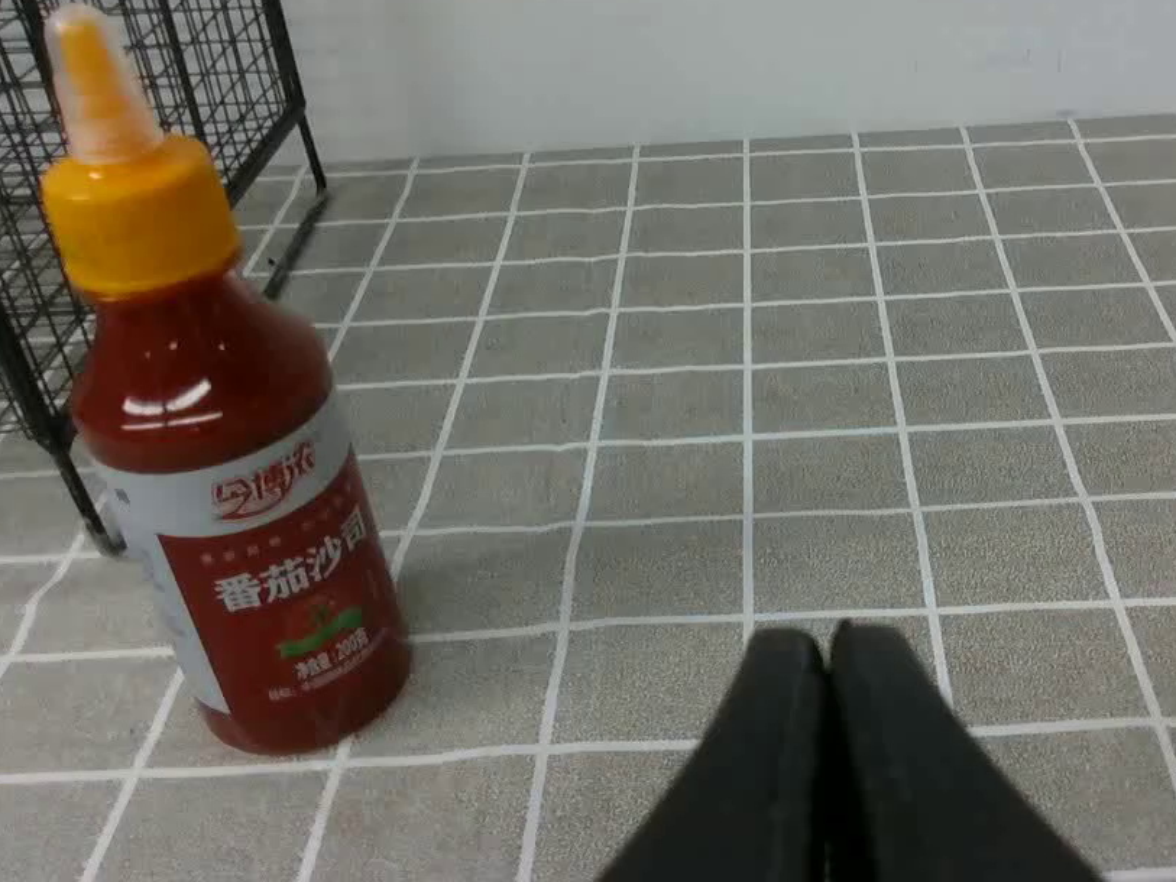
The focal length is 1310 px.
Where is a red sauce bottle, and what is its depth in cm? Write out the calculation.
Location: (242, 493)
Edge pixels: (73, 6), (320, 747)
Apparent size = √((320 - 73)² + (747 - 6)²) = 781 px
True size ≈ 17.6 cm
Distance = focal length × true size / apparent size = 1310 × 17.6 / 781 = 29.5 cm
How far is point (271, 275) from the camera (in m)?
0.515
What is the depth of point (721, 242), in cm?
51.7
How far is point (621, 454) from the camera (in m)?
0.410
